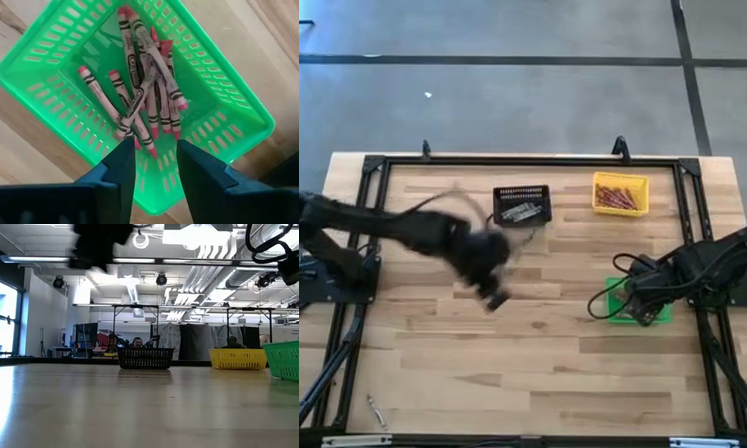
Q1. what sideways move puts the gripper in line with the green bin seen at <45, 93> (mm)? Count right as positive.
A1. -83

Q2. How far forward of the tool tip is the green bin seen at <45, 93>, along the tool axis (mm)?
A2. 49

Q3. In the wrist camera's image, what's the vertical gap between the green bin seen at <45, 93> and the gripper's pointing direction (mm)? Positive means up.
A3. +16

